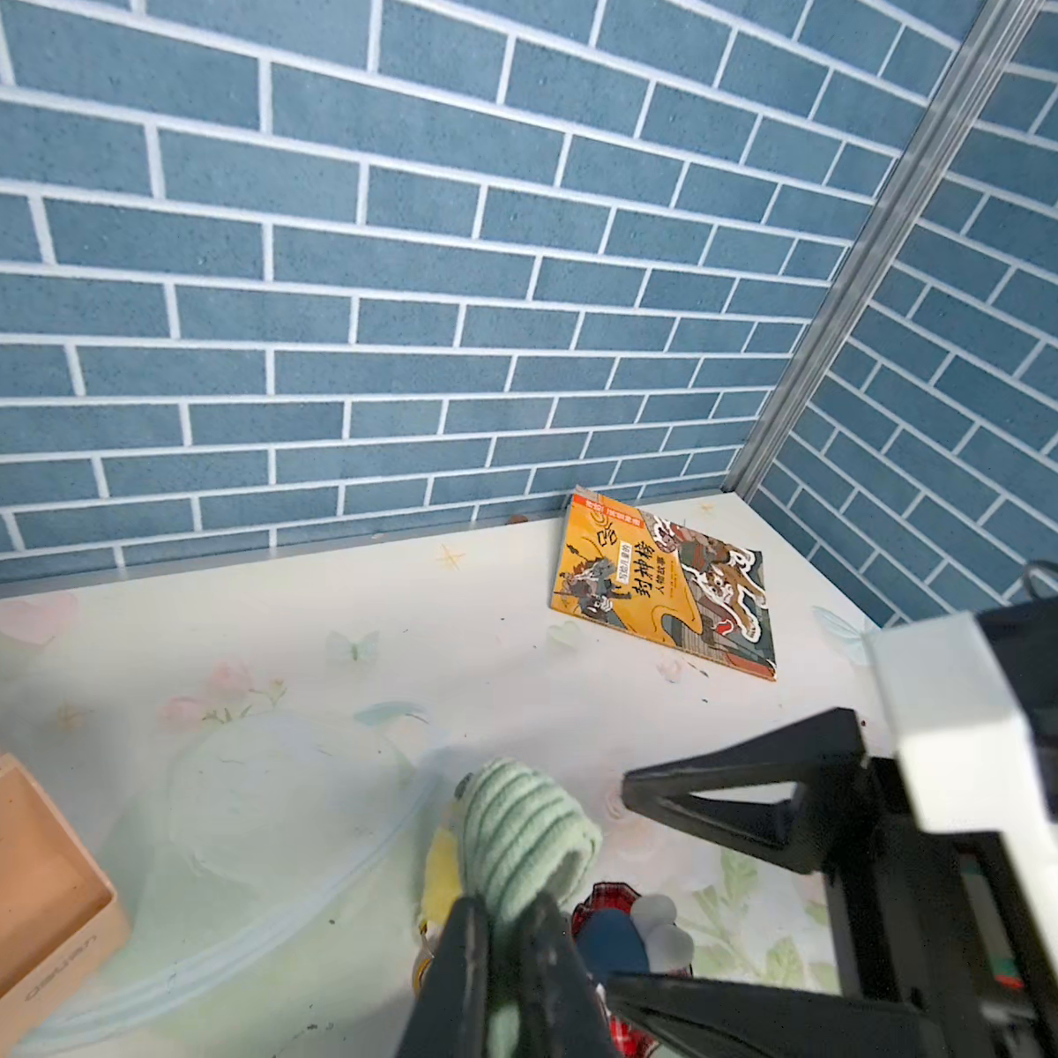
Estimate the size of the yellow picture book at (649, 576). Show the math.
Physical size ≈ 22.8 cm
Edge pixels: (562, 547), (767, 615)
Size in the image = √((767 - 562)² + (615 - 547)²) = 216 px
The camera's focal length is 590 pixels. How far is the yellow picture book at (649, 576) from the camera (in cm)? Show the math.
Depth = focal length × physical size / size in the image = 590 × 22.8 / 216 = 62.3 cm
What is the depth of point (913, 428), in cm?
65.7
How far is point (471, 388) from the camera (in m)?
0.55
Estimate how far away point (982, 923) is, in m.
0.14
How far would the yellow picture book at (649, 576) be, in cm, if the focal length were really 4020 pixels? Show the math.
Depth = focal length × physical size / size in the image = 4020 × 22.8 / 216 = 424.3 cm
